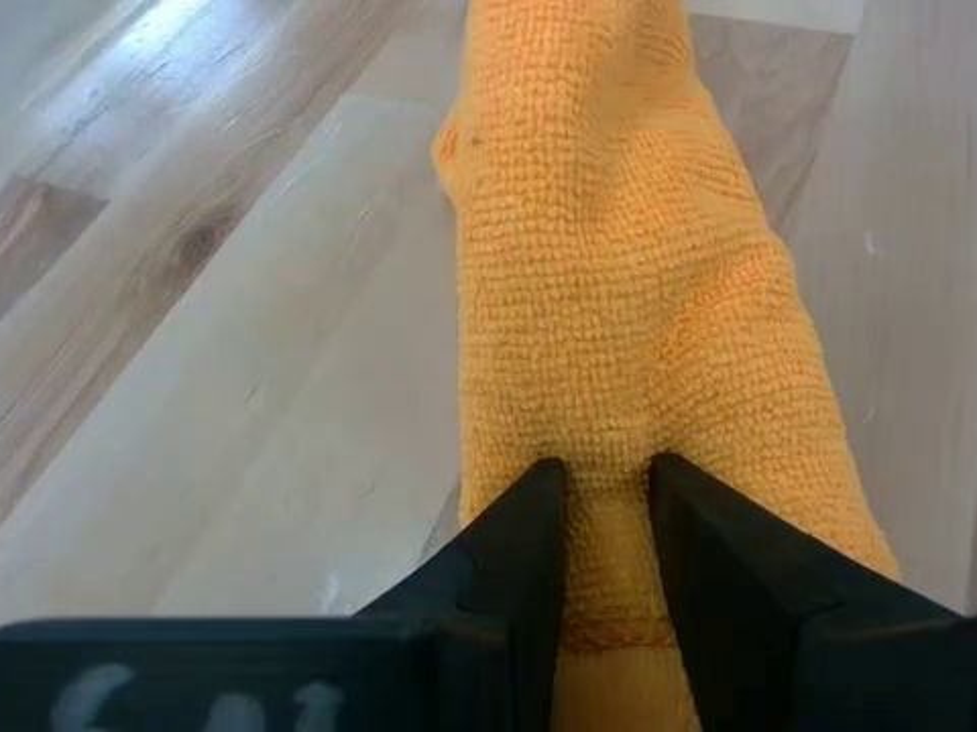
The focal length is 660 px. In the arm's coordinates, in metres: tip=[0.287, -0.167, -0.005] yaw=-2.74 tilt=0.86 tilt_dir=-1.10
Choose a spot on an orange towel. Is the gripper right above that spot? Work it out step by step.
Orange towel: at (619, 306)
Spot straight below the gripper: (604, 487)
Offset right in the picture ≈ 0.004 m
Offset up in the picture ≈ 0.024 m
Picture right, in the arm's axes = (cos(yaw), sin(yaw)) = (cos(-2.74), sin(-2.74)) = (-0.920, -0.391)
Picture up, in the arm's axes = (-sin(yaw), cos(yaw)) = (0.391, -0.920)
Move = offset right × picture right + offset up × picture up = 0.004 × (-0.920, -0.391) + 0.024 × (0.391, -0.920) = (0.006, -0.024) m
Target = tip + move = (0.287, -0.167) + (0.006, -0.024) = (0.293, -0.191) m
Length of the move = √(0.006² + (-0.024)²) = 0.025 m
Lined up (within 0.02 m)? 0.025 ≥ 0.02, so no
